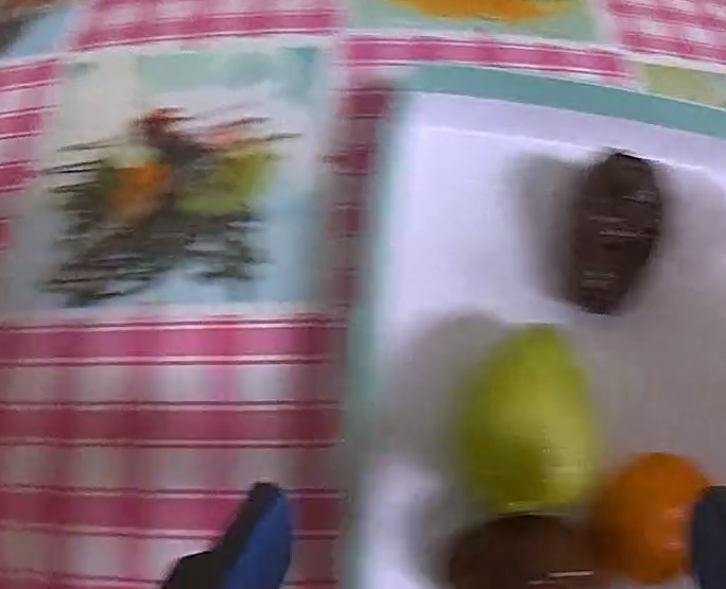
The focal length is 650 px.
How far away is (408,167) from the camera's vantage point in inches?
8.80

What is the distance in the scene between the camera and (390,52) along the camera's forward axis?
0.829ft

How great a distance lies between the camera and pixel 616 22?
0.268 metres

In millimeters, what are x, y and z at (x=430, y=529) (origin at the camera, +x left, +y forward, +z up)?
(-17, 170, -64)

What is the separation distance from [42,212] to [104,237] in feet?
0.101

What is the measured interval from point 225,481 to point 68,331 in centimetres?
7.3

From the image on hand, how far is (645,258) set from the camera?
0.190 meters

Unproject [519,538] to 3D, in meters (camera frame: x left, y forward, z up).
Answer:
(-0.036, 0.145, -0.059)

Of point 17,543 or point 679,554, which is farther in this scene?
point 17,543

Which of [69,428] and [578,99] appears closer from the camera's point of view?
[69,428]

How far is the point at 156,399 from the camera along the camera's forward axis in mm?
190

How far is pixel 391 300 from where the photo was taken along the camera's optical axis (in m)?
0.202

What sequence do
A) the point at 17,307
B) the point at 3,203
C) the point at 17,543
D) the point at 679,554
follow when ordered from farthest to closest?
the point at 3,203 > the point at 17,307 > the point at 17,543 > the point at 679,554

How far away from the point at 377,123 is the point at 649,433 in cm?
14.7

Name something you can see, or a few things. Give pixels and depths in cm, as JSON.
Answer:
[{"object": "green pear", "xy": [529, 419], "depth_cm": 14.9}, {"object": "orange", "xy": [645, 520], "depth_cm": 14.4}, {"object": "dark brown fruit", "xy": [529, 578], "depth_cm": 13.8}]

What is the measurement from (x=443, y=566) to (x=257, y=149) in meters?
0.156

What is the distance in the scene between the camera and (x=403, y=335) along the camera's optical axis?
19.7 centimetres

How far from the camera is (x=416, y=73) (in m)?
0.212
